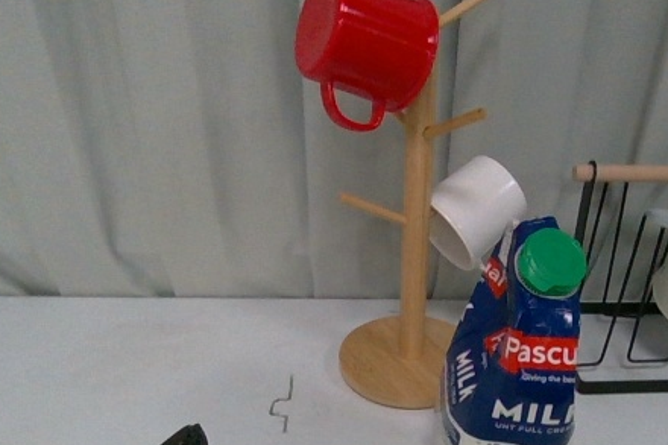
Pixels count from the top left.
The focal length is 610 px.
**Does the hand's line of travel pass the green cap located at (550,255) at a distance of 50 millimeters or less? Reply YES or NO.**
NO

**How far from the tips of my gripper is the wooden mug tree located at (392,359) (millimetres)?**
427 millimeters

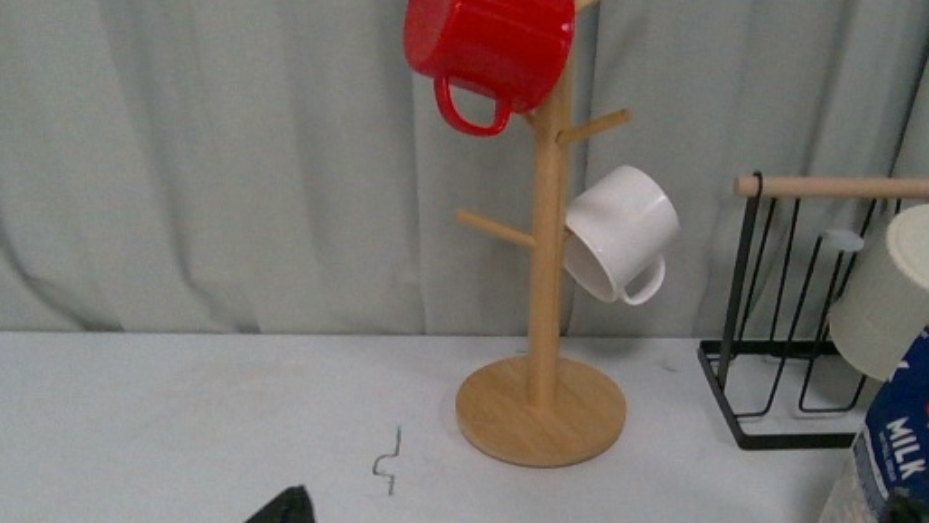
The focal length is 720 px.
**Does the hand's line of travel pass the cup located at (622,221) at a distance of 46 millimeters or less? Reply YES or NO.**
NO

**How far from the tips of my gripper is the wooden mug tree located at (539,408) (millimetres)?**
425 millimeters

